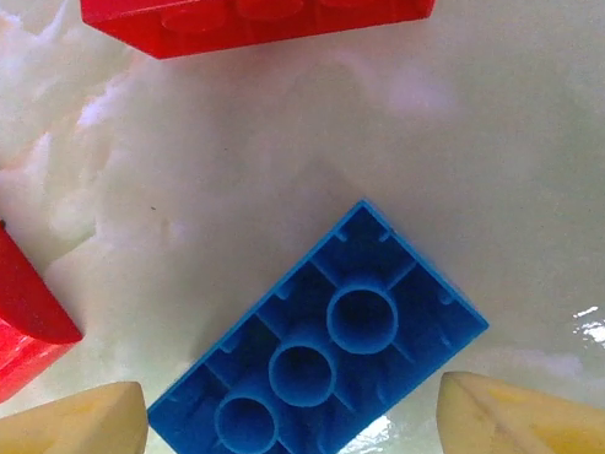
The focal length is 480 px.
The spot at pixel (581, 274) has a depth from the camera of 4.1 inches.
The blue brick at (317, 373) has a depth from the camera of 3.7 inches.
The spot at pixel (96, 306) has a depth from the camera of 4.9 inches.
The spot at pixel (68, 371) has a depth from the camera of 5.0 inches.
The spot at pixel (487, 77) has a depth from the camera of 4.0 inches.
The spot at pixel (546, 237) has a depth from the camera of 4.1 inches.
